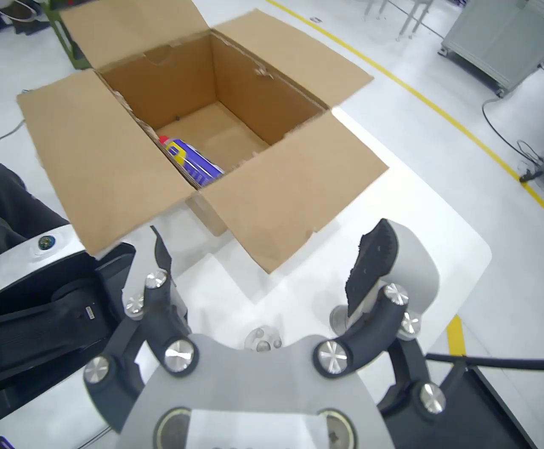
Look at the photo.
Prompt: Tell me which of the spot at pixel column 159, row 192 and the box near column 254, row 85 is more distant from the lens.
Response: box near column 254, row 85

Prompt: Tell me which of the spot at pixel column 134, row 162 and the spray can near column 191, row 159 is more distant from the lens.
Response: spray can near column 191, row 159

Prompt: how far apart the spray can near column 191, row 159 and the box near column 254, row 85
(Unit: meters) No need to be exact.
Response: 0.19

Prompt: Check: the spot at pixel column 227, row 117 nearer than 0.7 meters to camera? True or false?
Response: true

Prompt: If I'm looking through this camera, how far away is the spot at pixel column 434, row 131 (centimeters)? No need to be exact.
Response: 160

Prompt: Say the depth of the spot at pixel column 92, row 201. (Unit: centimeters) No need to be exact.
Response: 20

